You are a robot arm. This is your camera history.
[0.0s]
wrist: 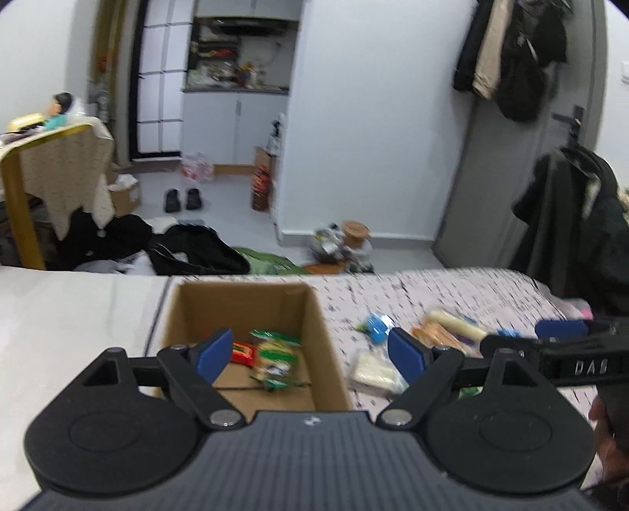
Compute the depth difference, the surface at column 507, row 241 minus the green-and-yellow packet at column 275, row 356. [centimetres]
about 79.4 cm
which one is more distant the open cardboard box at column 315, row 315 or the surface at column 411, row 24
the surface at column 411, row 24
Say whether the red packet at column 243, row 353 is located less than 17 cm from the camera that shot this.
nope
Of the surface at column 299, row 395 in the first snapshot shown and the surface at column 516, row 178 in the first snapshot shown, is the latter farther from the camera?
yep
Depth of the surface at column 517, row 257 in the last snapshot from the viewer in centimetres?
about 74.6 cm
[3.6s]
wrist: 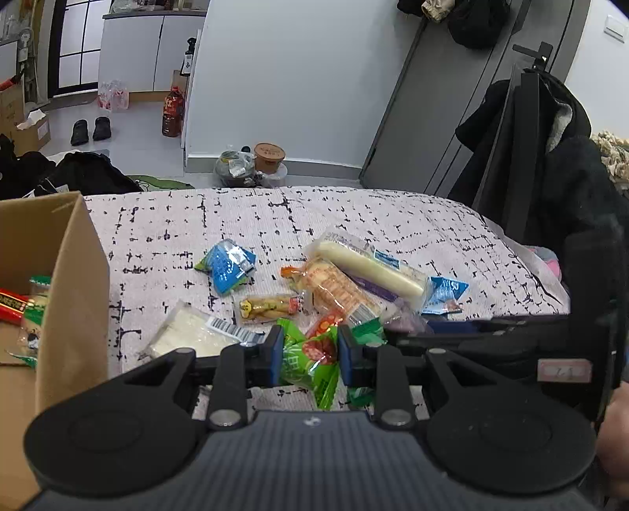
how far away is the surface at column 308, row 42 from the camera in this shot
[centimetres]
about 98.0 cm
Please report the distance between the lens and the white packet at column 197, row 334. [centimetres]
about 18.9 cm
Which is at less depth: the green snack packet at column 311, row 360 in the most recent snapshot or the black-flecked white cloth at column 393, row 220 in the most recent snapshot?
the green snack packet
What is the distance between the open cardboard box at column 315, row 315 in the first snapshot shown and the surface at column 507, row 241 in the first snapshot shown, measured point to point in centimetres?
about 121.1 cm
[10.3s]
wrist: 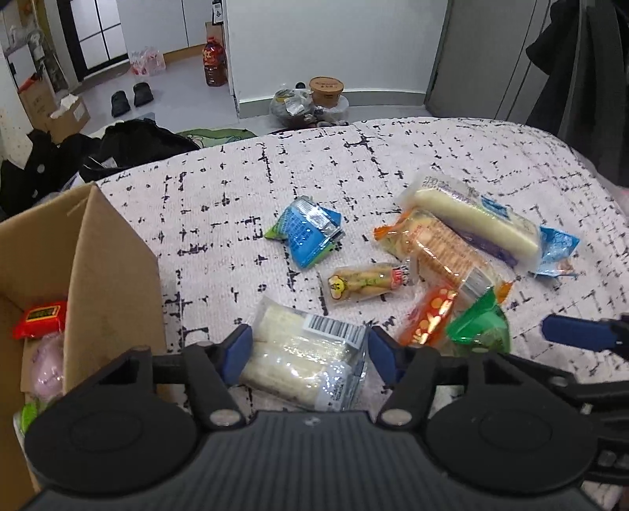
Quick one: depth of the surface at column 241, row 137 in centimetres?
about 104.4 cm
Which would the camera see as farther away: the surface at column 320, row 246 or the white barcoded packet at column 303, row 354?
the surface at column 320, row 246
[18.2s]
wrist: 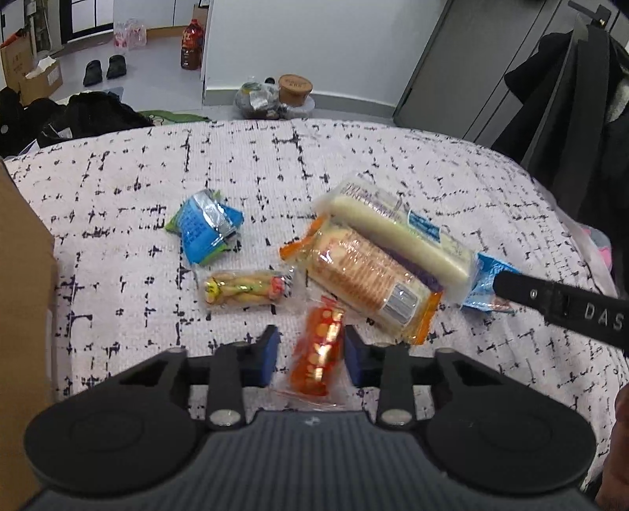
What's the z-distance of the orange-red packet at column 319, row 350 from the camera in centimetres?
about 14.8 cm
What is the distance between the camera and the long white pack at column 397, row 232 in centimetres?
about 19.3 cm
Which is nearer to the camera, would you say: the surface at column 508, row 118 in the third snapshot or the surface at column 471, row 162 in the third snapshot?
the surface at column 471, row 162 in the third snapshot
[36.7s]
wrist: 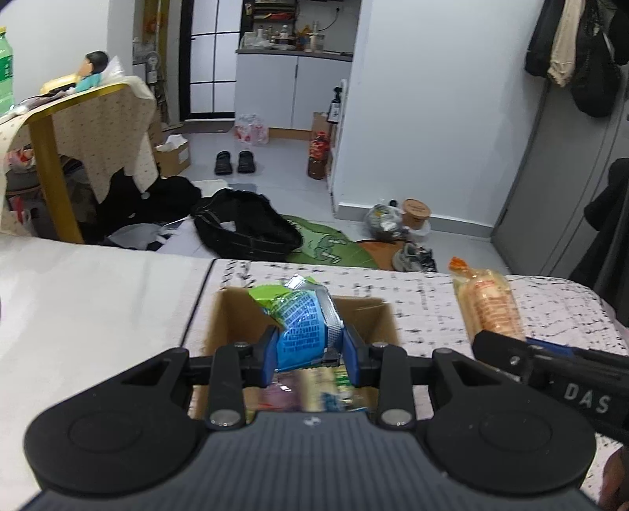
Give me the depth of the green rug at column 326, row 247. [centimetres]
about 122.0 cm
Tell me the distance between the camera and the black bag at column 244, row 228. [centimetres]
about 95.7 cm
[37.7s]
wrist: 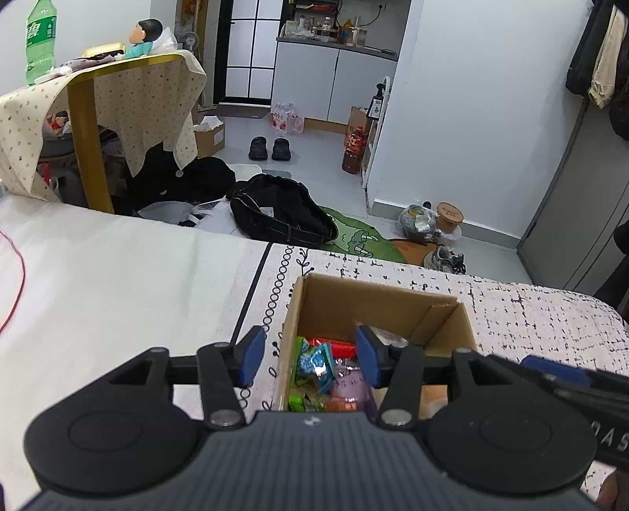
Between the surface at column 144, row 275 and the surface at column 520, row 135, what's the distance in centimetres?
about 150.7 cm
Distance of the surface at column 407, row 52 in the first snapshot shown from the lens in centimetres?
about 106.3 cm
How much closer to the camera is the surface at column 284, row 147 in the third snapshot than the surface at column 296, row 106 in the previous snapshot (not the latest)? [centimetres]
187.1 cm
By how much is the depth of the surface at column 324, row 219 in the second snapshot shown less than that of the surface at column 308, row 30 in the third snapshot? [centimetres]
55.5 cm
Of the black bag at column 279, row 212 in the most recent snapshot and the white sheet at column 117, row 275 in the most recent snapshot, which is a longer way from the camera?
the black bag
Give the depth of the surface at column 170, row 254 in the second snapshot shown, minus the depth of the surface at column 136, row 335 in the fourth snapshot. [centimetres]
11.7 cm
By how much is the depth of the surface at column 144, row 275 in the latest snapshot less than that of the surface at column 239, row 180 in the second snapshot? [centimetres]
80.5 cm
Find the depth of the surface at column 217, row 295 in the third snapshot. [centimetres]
about 19.6 cm
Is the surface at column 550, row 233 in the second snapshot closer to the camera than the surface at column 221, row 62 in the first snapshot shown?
yep
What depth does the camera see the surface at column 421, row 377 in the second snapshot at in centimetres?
about 9.0 cm
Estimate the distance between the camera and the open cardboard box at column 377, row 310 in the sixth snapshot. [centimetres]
about 26.1 cm
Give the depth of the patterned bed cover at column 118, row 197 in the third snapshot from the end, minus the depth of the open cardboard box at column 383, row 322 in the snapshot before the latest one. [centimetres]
-6.4 cm
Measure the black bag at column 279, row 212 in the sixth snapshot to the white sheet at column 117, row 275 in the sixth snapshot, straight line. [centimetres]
about 65.5 cm
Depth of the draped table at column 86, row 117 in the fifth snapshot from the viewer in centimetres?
about 67.1 cm
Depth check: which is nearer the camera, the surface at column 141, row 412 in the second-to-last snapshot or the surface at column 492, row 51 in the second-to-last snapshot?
the surface at column 141, row 412 in the second-to-last snapshot
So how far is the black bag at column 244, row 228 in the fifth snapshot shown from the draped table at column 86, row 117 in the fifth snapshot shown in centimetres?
about 70.5 cm
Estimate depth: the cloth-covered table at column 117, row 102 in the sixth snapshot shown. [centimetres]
about 71.6 cm
